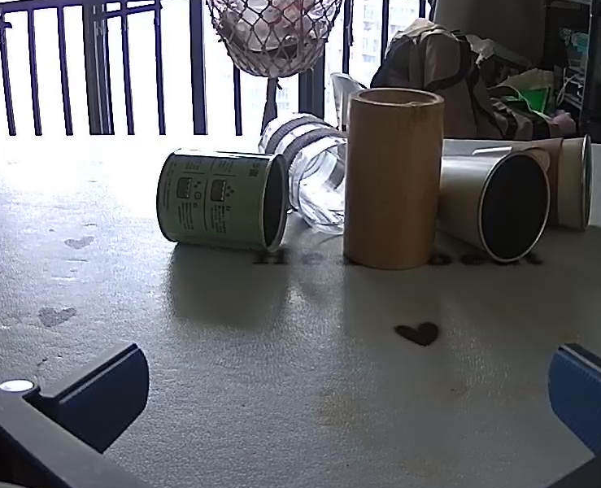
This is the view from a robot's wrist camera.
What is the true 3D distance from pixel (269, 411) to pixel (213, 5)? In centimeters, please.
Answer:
134.5 centimeters
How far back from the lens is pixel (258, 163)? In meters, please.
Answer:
0.431 meters
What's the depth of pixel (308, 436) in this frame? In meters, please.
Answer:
0.277 meters
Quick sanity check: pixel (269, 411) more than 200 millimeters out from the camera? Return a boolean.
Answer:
true
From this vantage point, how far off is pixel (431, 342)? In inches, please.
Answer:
13.7 inches
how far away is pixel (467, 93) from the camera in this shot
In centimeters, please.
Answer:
112.7 centimeters
